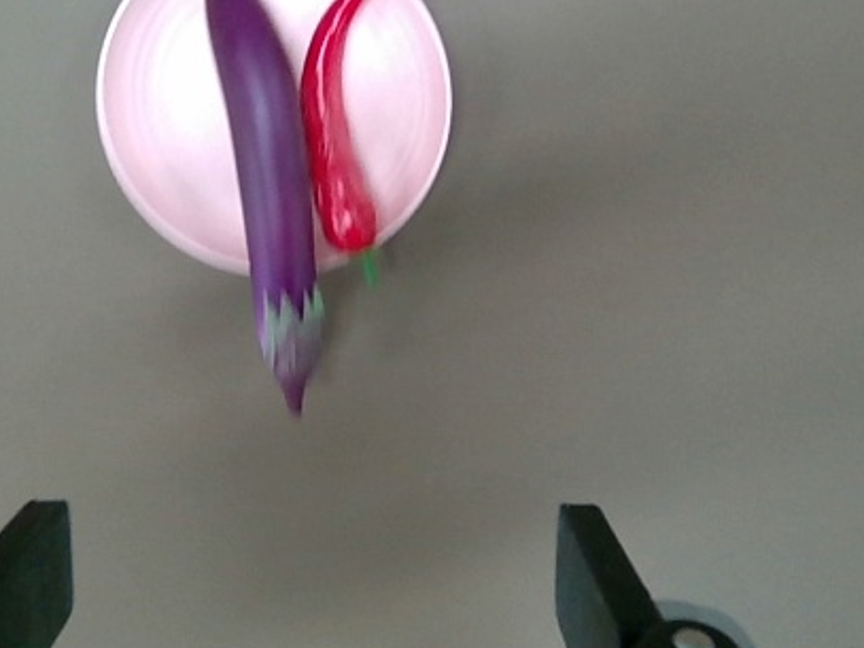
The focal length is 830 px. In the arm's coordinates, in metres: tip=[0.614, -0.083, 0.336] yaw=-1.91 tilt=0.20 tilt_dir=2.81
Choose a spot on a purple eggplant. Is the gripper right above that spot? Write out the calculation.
Purple eggplant: at (257, 79)
Going straight down, the gripper lands at: (349, 163)
Error right in the picture: about -0.047 m
Error up in the picture: about 0.051 m
Picture right, in the arm's axes = (cos(yaw), sin(yaw)) = (cos(-1.91), sin(-1.91)) = (-0.333, -0.943)
Picture up, in the arm's axes = (-sin(yaw), cos(yaw)) = (0.943, -0.333)
Move = error right * picture right + error up * picture up = -0.047 * (-0.333, -0.943) + 0.051 * (0.943, -0.333) = (0.064, 0.027) m
Target = tip + move = (0.614, -0.083) + (0.064, 0.027) = (0.678, -0.056) m
Length of the move = sqrt(0.064^2 + 0.027^2) = 0.069 m
Lined up (within 0.02 m)? 0.069 >= 0.02, so no
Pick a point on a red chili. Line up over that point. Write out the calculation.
Red chili: at (347, 211)
Going straight down, the gripper lands at: (349, 163)
Error right in the picture: about -0.002 m
Error up in the picture: about -0.025 m
Picture right, in the arm's axes = (cos(yaw), sin(yaw)) = (cos(-1.91), sin(-1.91)) = (-0.333, -0.943)
Picture up, in the arm's axes = (-sin(yaw), cos(yaw)) = (0.943, -0.333)
Move = error right * picture right + error up * picture up = -0.002 * (-0.333, -0.943) + (-0.025) * (0.943, -0.333) = (-0.023, 0.010) m
Target = tip + move = (0.614, -0.083) + (-0.023, 0.010) = (0.591, -0.073) m
Length of the move = sqrt((-0.023)^2 + 0.010^2) = 0.025 m
Lined up to begin with (within 0.02 m)? 0.025 >= 0.02, so no
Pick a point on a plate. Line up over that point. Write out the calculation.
Plate: at (162, 111)
Going straight down, the gripper lands at: (349, 163)
Error right in the picture: about -0.109 m
Error up in the picture: about 0.028 m
Picture right, in the arm's axes = (cos(yaw), sin(yaw)) = (cos(-1.91), sin(-1.91)) = (-0.333, -0.943)
Picture up, in the arm's axes = (-sin(yaw), cos(yaw)) = (0.943, -0.333)
Move = error right * picture right + error up * picture up = -0.109 * (-0.333, -0.943) + 0.028 * (0.943, -0.333) = (0.063, 0.093) m
Target = tip + move = (0.614, -0.083) + (0.063, 0.093) = (0.677, 0.010) m
Length of the move = sqrt(0.063^2 + 0.093^2) = 0.112 m
Lined up to begin with (within 0.02 m)? 0.112 >= 0.02, so no
